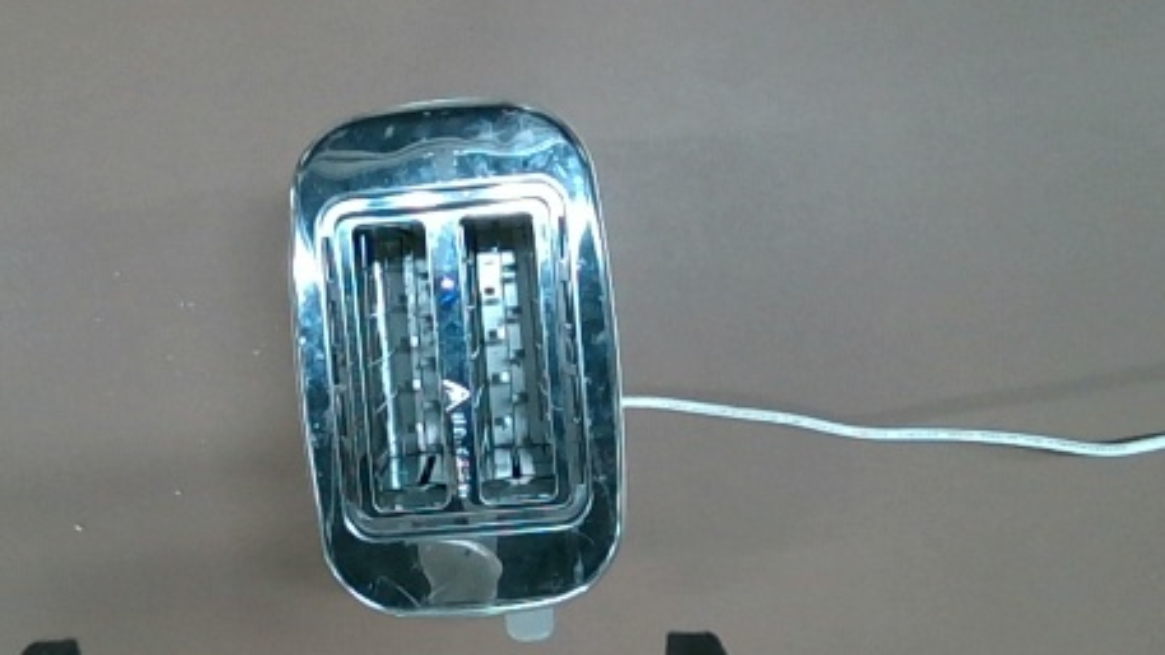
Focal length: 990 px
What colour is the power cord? The power cord is white.
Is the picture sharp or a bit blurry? A bit blurry and grainy.
Would a 20cm slot accommodate the toaster seen at column 457, row 368 widthwise? Write 1 for yes and 0 for no. 1
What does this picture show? A shiny two-slot toaster seen from above on a plain brownish-grey surface, with its cord running off to the right.
The toaster seen at column 457, row 368: how long? Use a full sentence. The physical length of the toaster seen at column 457, row 368 comes to roughly 24.8cm.
